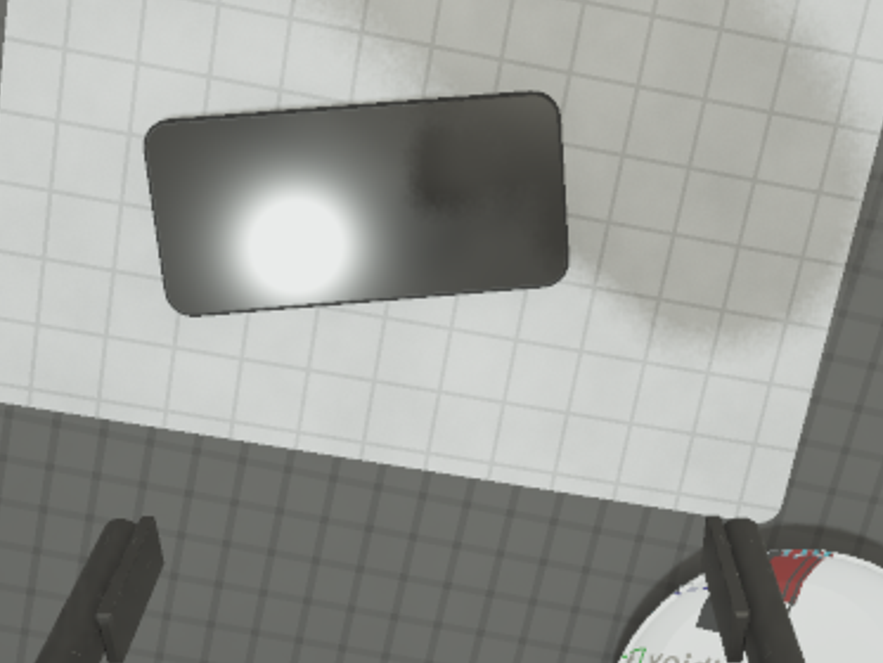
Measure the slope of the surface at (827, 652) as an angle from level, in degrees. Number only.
0
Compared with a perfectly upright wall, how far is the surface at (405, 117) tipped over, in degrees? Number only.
88
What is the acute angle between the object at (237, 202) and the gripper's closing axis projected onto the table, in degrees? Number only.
4
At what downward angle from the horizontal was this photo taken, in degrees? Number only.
76
